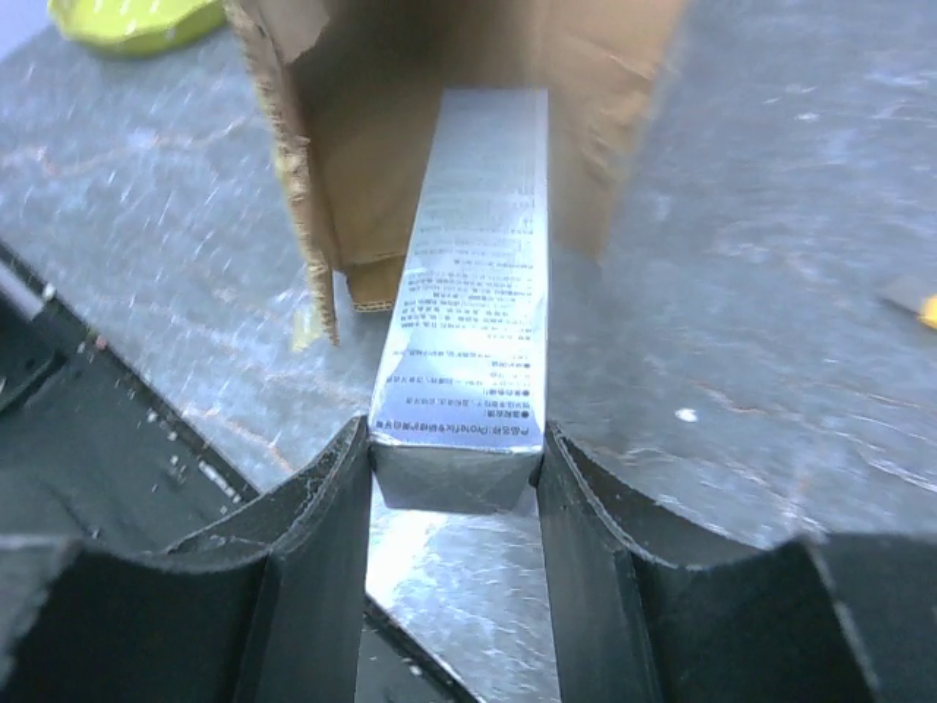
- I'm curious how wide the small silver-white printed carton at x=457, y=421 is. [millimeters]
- 40 mm
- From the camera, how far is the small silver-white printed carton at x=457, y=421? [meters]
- 0.134 m
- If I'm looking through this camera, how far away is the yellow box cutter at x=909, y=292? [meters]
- 0.271 m
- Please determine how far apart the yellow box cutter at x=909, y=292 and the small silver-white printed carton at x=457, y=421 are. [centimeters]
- 25.8 cm
